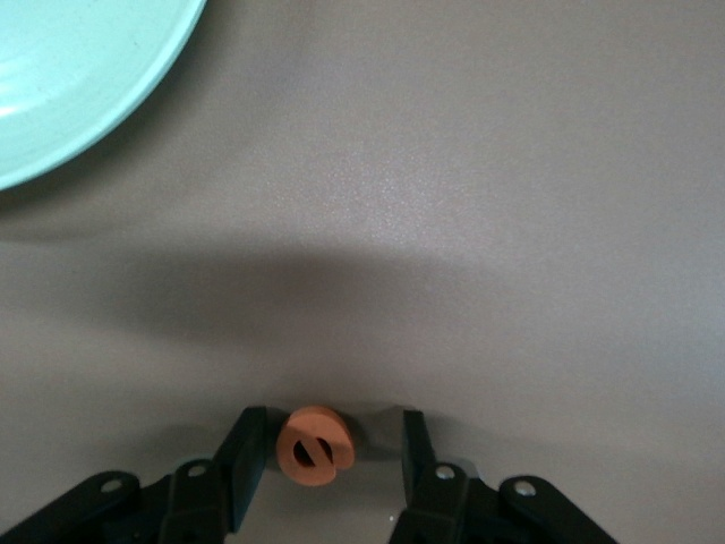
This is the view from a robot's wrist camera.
**Work out how far point (x=668, y=421) is from the camera's viewpoint.**
16.6 centimeters

**What is the depth value of point (x=623, y=314)?**
16.2 centimeters

**Say whether point (x=608, y=275) is located less than 25 centimeters from the camera that shot this. (Y/N)**
Y

**Where along the depth axis is point (x=305, y=388), counting from the camera?**
15.7 centimeters

**Point (x=583, y=279) nearer to the lens than point (x=168, y=17)? (Y/N)**
N

